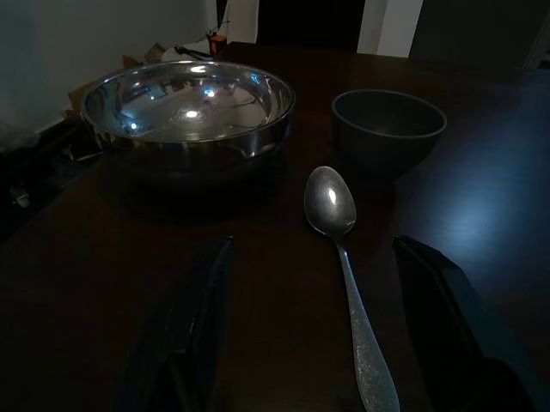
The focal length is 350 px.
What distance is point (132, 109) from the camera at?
Around 31.1cm.

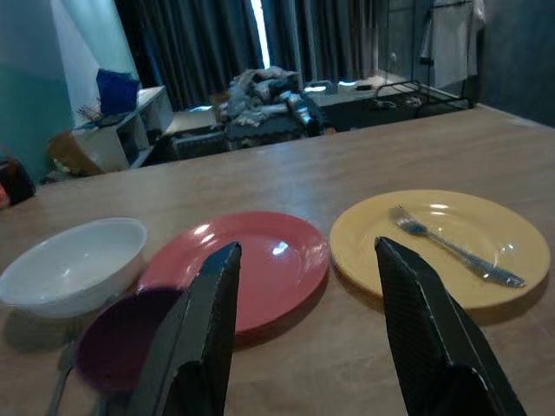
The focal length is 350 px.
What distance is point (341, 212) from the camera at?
Around 46.6cm.

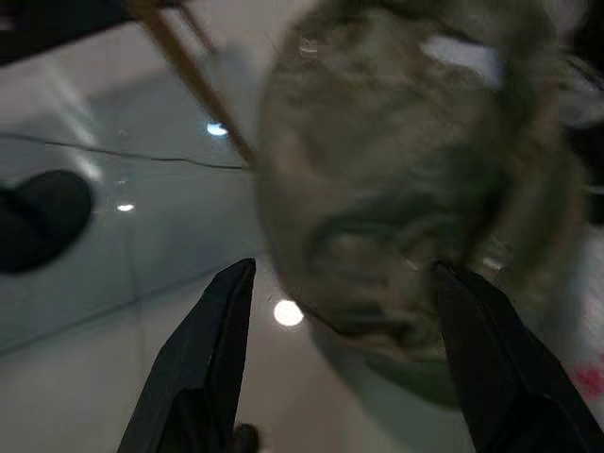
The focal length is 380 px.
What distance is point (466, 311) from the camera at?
Around 8.8cm.

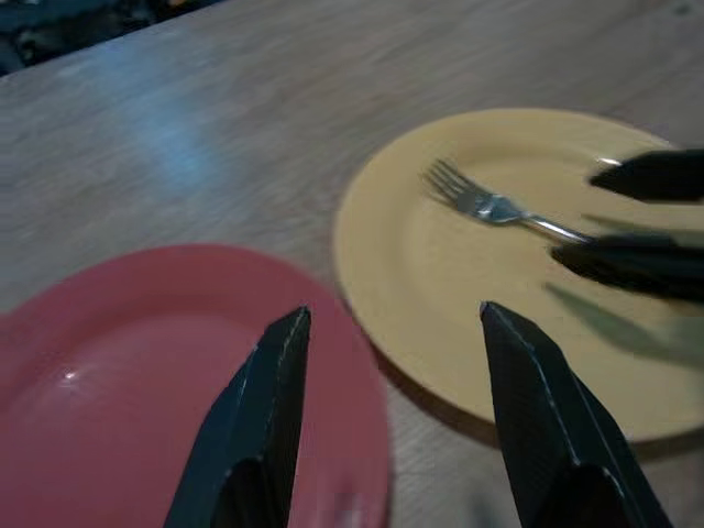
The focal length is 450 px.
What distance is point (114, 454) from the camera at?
Around 19.1cm.

